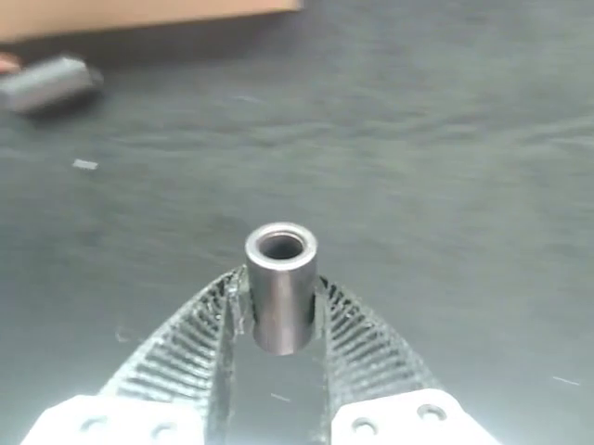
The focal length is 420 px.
In the actual world, the spot at pixel <569, 285> is how far from the spot at pixel <208, 336>?
~6.1 inches.
Quick one: depth of the spot at pixel <208, 336>?
~3.8 inches.
Along the viewing direction, how far away is the spot at pixel <368, 44>?
~7.6 inches.
How far is the spot at pixel <368, 44> from the spot at pixel <28, 353>?
~8.2 inches.
What's the depth of the spot at pixel <450, 248> in this frame?
~7.1 inches.
